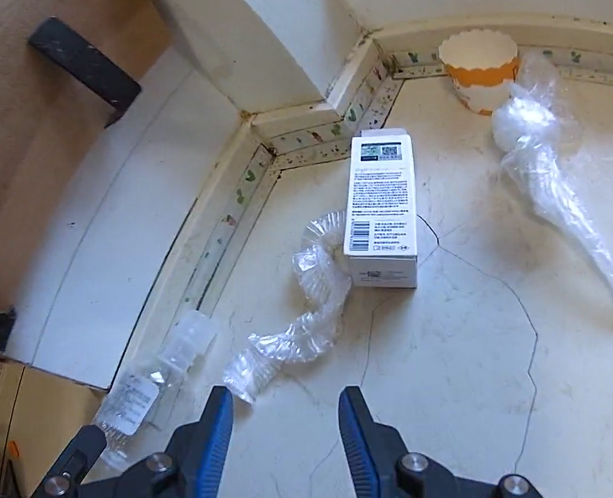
At what distance from the camera does the point at (206,140) appear? A rough figure will do. Answer: 11 in
How far is the point at (42,304) from me, looking through this camera? A rough figure will do. Answer: 7 in
depth from camera for the point at (417,454)
A rough figure will do. Answer: 3 in
Under 3.3 in from the camera, the point at (454,295)? Answer: No
Checking: how far is the point at (372,185) from my camera right now? A rough figure will do. Answer: 7 in
What's the camera's distance to the point at (166,305)? A rough figure will do. Answer: 10 in
